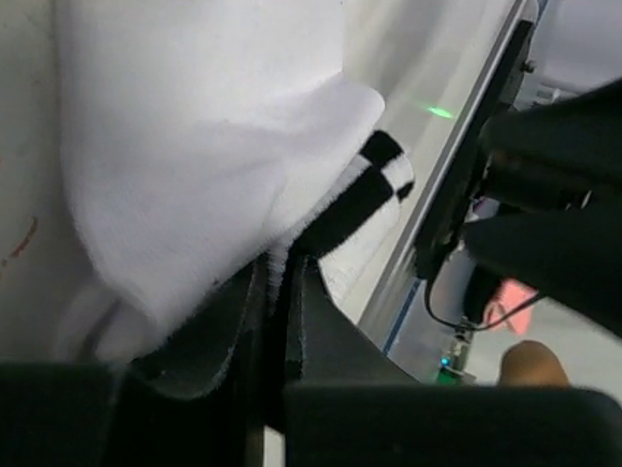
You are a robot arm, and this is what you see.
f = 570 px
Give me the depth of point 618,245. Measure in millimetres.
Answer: Maybe 185 millimetres.
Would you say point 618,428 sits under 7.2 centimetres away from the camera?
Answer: Yes
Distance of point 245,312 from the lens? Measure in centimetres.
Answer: Roughly 10.0 centimetres from the viewpoint.
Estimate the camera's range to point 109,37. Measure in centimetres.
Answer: Roughly 8.4 centimetres.
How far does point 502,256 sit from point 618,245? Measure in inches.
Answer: I get 1.5 inches.
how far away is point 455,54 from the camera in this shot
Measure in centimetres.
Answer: Somewhere near 28.6 centimetres.
